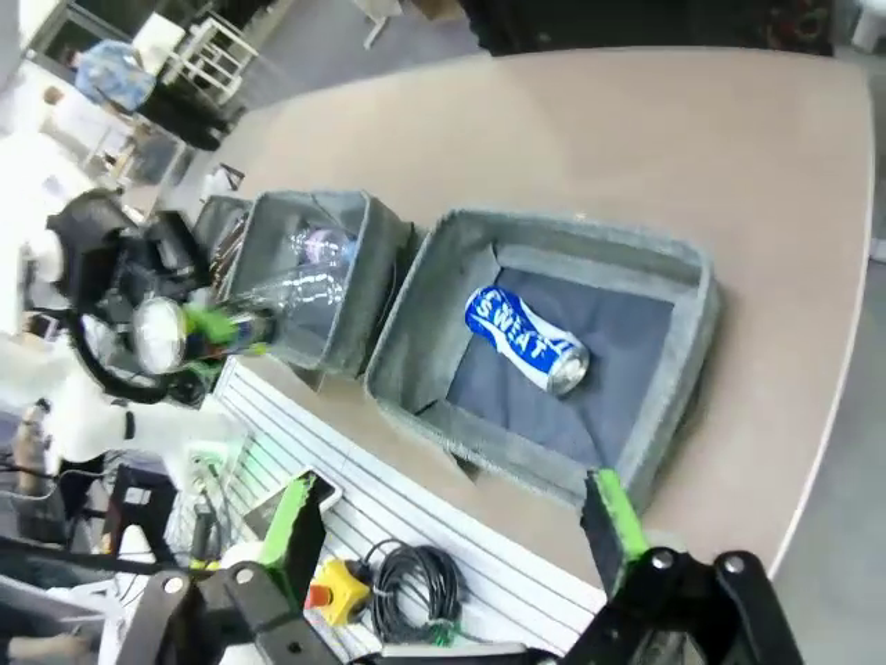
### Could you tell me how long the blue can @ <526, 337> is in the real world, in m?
0.136m end to end.

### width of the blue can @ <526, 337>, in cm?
4.9cm, roughly.

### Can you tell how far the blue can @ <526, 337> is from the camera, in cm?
It's about 44.3cm away.

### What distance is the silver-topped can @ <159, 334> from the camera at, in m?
Estimated at 0.306m.

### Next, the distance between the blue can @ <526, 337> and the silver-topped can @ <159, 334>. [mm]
Around 302mm, point to point.

